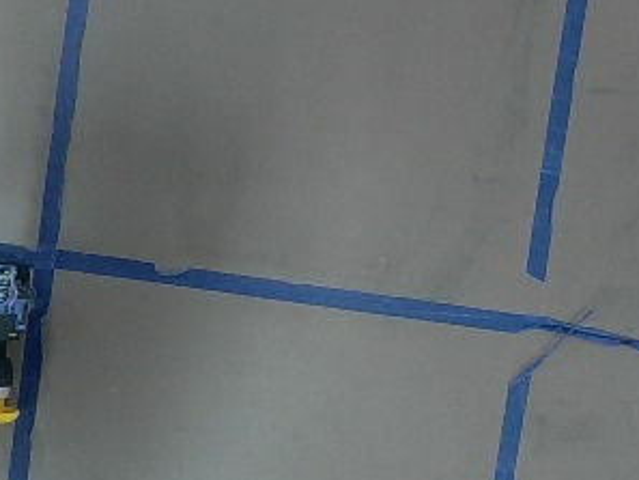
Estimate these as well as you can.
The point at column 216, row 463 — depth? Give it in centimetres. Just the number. 50.0
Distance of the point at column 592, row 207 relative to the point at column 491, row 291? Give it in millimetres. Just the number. 65
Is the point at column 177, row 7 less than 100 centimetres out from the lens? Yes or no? yes
